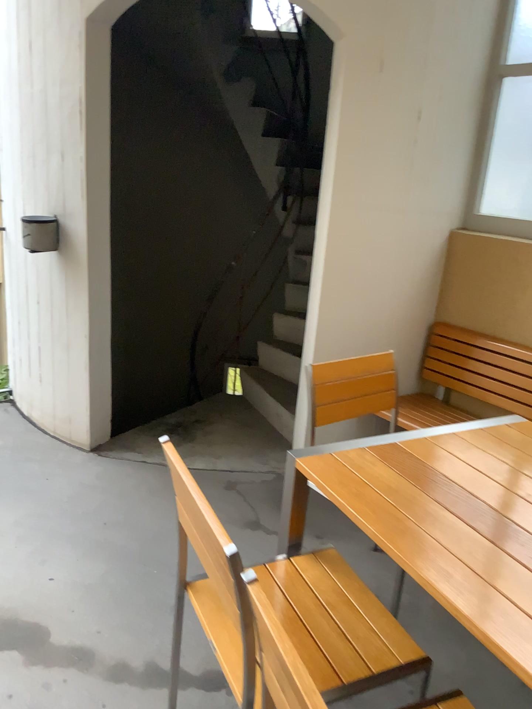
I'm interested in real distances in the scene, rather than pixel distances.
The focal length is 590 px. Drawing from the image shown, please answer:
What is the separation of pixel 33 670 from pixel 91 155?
2069 millimetres

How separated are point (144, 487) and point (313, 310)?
1133 millimetres

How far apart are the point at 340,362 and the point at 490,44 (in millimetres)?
1850

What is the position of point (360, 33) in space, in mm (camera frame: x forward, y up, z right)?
(2447, 1303, 396)

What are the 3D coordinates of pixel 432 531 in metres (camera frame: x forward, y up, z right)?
(1.28, -0.40, 0.37)

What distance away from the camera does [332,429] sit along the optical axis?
2.29m

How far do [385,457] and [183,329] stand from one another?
97.9 inches

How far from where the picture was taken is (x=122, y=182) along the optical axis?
4684mm

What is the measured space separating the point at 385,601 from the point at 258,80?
132 inches

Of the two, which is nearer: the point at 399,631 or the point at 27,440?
the point at 399,631

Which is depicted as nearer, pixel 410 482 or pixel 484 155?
pixel 410 482

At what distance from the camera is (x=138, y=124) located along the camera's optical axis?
4836 millimetres

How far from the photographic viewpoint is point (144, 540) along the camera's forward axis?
2.34 meters

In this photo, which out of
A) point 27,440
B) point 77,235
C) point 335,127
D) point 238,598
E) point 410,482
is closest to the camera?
point 238,598

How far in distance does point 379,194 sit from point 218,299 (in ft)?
5.11

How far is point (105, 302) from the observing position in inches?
114

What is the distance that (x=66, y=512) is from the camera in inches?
97.6

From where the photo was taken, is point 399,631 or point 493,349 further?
point 493,349

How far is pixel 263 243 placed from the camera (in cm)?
412

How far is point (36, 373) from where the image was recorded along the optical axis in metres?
3.22

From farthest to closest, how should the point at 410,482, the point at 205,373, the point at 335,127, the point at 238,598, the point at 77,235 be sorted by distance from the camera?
the point at 205,373
the point at 77,235
the point at 335,127
the point at 410,482
the point at 238,598

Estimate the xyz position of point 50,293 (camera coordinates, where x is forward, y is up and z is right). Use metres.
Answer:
(3.00, 0.27, -1.10)

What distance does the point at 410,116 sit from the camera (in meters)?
2.65
